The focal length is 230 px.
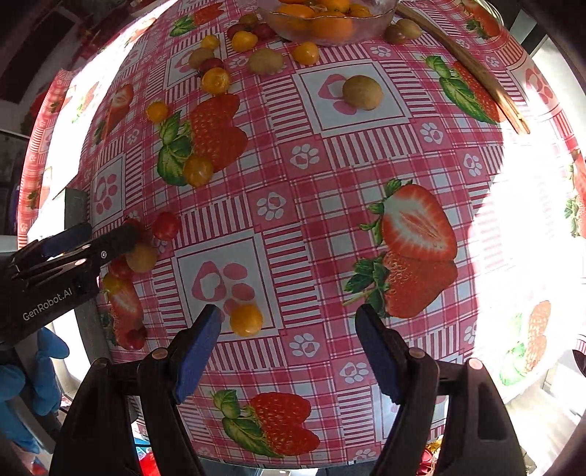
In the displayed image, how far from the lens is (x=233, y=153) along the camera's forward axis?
0.150 meters

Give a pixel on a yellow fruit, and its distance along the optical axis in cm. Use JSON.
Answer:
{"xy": [246, 319], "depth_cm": 13.3}

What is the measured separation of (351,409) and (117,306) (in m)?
0.230

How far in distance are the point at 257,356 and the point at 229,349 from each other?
2.1cm

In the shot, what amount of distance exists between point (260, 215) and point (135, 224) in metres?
0.108

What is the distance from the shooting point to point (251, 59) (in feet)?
0.421

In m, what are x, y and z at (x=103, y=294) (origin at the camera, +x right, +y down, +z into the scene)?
(-0.195, 0.047, 0.177)

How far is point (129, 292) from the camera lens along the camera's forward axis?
16.8cm

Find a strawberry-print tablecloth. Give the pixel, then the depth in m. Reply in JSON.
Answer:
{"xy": [329, 204], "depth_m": 0.138}

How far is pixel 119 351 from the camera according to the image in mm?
174

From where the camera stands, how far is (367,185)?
0.438ft

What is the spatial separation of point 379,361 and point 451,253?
0.315 ft

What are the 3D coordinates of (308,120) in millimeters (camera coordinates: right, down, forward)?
(15, -91, 140)

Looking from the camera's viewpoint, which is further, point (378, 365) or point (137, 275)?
point (137, 275)

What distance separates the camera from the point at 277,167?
0.470 feet

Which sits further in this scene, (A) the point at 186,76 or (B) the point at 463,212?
(A) the point at 186,76

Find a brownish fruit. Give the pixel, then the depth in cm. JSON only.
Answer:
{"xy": [362, 92], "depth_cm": 11.5}

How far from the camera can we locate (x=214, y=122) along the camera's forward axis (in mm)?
153

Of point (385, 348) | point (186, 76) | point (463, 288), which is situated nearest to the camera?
point (385, 348)

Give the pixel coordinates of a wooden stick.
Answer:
(472,69)

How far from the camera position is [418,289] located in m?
0.127
